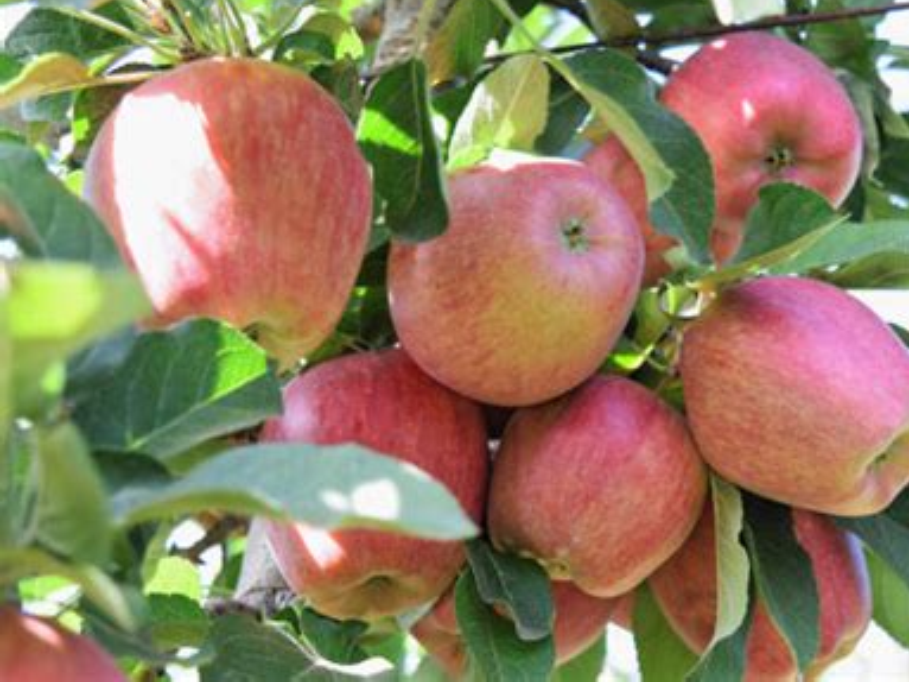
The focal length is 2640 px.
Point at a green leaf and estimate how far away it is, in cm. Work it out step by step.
Location: (307, 493)
Edges: (117, 493), (454, 497)
Size in pixels = √((454 - 117)² + (497 - 493)²) = 337 px
Real size ≈ 7.3 cm
Distance = focal length · real size / size in pixels = 2640 · 7.3 / 337 = 57.2 cm
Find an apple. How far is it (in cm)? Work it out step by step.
Location: (236, 198)
Edges: (143, 86), (335, 321)
Size in pixels = √((335 - 143)² + (321 - 86)²) = 303 px
Real size ≈ 8.5 cm
Distance = focal length · real size / size in pixels = 2640 · 8.5 / 303 = 74.1 cm
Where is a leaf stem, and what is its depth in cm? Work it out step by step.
Location: (122, 32)
Edges: (62, 10), (179, 55)
Size in pixels = √((179 - 62)² + (55 - 10)²) = 125 px
Real size ≈ 3.8 cm
Distance = focal length · real size / size in pixels = 2640 · 3.8 / 125 = 80.3 cm
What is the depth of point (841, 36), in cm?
95.3
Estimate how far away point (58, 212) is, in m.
0.64
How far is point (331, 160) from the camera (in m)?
0.74
